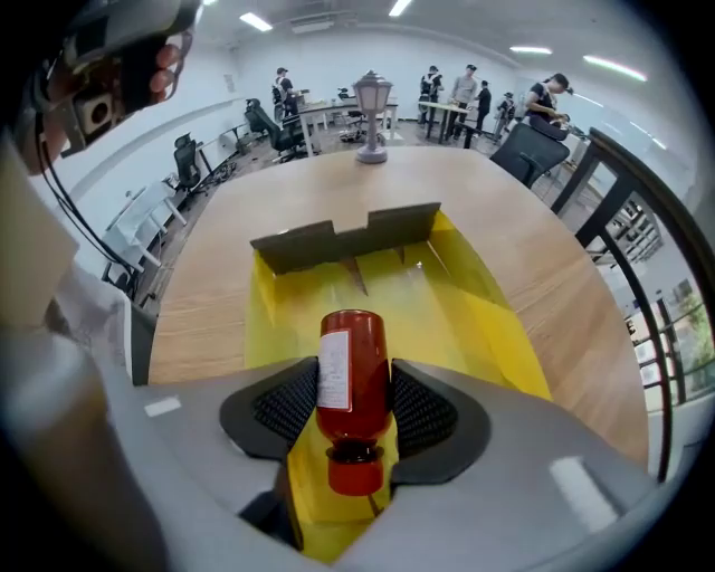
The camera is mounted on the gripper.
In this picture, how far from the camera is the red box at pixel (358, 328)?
not in frame
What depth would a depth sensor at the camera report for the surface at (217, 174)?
approx. 96.5 inches
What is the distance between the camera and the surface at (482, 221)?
approx. 9.1 inches
